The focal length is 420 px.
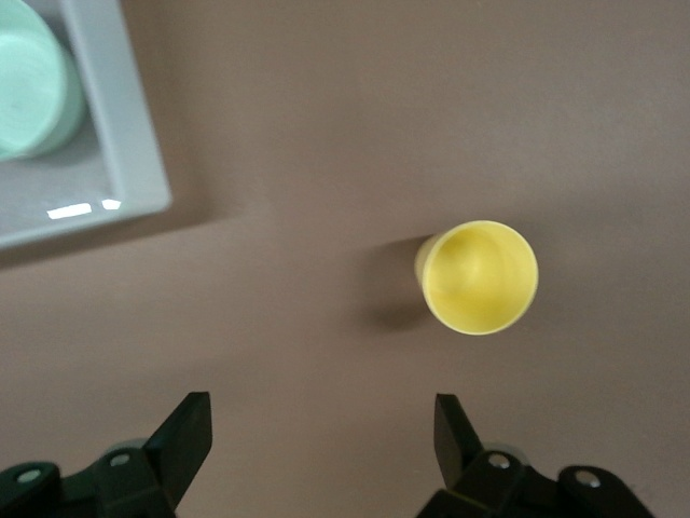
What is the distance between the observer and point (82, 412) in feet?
1.180

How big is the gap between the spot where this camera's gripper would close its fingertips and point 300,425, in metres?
0.220

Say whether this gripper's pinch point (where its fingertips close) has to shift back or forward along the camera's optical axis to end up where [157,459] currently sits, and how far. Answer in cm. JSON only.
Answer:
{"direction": "back", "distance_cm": 4.9}

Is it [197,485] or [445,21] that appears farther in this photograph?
[197,485]

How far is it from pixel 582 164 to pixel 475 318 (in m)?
0.170

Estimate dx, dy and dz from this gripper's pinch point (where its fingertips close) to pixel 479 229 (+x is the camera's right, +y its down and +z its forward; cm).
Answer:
(10.6, -8.7, 14.0)

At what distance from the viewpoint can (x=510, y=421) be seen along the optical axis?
37.2 cm

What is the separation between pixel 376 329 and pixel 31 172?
0.313 metres

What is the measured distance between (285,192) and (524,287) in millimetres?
198

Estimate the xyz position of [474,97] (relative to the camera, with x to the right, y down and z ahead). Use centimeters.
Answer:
(10.4, -13.7, 34.3)

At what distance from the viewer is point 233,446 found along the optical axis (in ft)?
1.203

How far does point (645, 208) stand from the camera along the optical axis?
357 millimetres

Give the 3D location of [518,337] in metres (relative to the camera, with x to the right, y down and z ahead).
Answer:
(0.149, 0.064, 0.365)

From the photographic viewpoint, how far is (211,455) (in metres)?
0.367

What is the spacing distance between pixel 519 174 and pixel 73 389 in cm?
42.2

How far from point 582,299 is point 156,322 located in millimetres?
368

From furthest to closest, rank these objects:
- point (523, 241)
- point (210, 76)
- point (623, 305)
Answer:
point (623, 305), point (210, 76), point (523, 241)

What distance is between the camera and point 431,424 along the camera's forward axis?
370 millimetres

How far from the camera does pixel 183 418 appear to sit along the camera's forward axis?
13.1 centimetres

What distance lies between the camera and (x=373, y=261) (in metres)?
0.354

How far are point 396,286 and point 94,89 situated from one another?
0.965 feet

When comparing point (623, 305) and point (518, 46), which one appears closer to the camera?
point (518, 46)

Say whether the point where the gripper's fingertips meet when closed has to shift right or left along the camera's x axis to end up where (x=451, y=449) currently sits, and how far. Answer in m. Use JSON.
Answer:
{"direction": "right", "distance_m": 0.041}

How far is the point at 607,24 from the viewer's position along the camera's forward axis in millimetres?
340

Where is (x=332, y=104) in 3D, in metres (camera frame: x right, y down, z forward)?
(-0.013, -0.130, 0.340)

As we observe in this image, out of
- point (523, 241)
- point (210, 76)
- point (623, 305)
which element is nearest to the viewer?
point (523, 241)

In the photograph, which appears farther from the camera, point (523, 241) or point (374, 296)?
point (374, 296)
